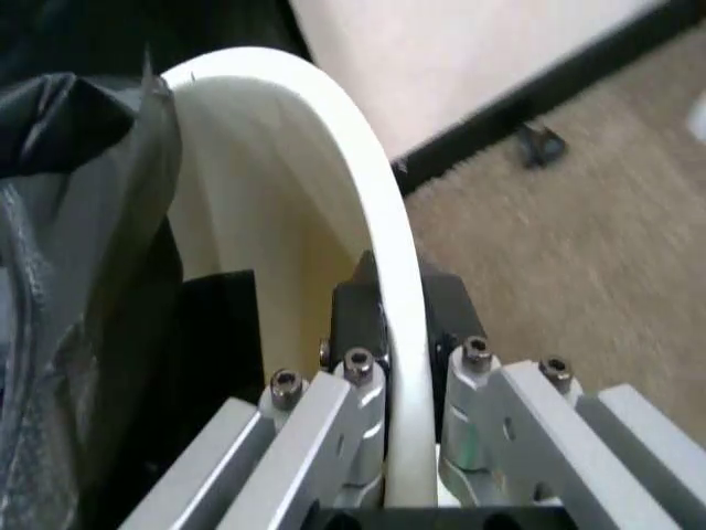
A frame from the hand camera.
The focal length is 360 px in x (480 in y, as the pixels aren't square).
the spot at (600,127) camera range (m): 0.435
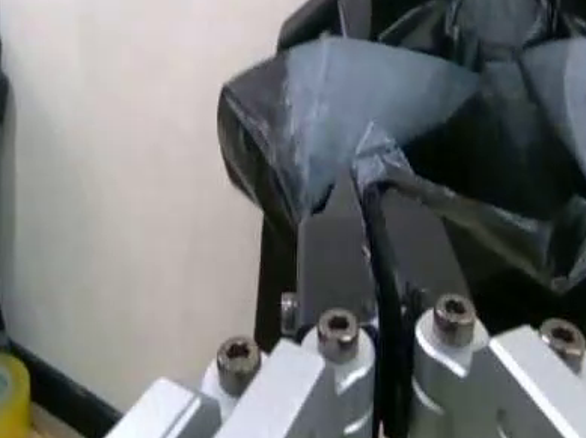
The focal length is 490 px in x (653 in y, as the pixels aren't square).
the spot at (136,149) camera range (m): 0.585
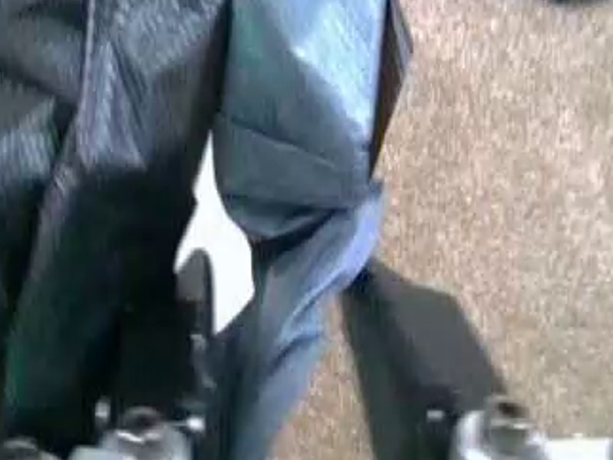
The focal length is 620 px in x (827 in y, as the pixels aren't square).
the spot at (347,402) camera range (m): 0.362
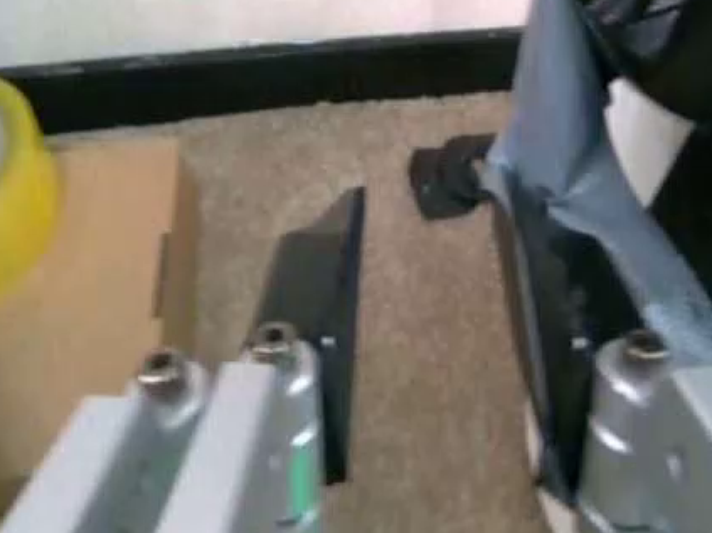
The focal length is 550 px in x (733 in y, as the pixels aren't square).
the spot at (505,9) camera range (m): 0.469
